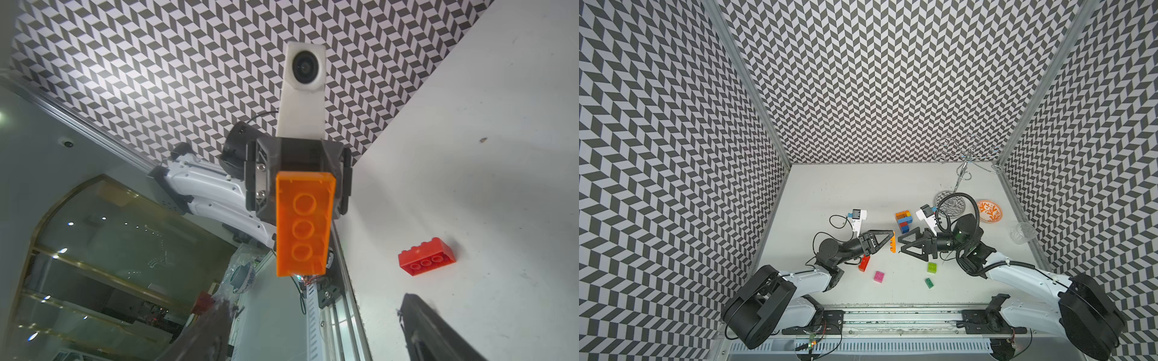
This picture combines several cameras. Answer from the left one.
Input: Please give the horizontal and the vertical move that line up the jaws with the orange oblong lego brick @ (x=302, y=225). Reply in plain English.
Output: Correction is 0.5 cm to the left and 1.7 cm up.
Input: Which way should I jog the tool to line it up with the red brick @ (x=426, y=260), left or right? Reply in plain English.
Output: Pretty sure it's right.
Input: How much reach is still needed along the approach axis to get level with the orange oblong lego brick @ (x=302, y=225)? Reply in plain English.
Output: 3.4 cm.
